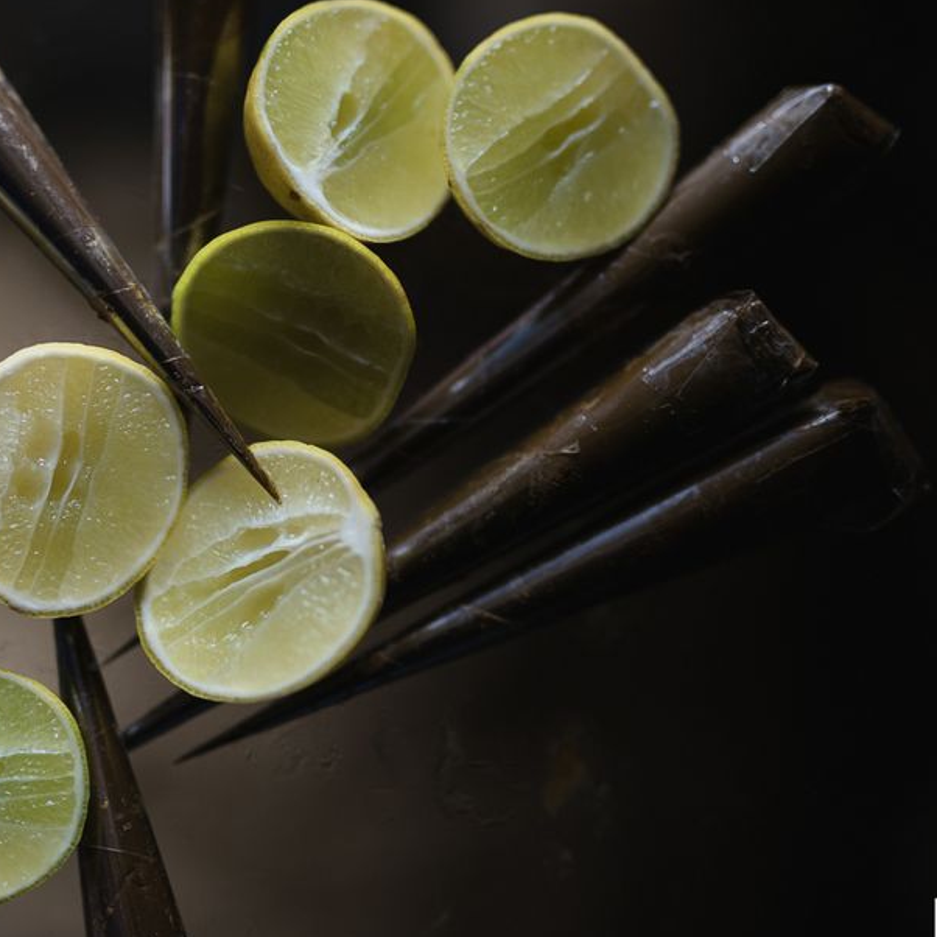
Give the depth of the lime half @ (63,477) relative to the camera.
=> I'd say 27.9 centimeters.
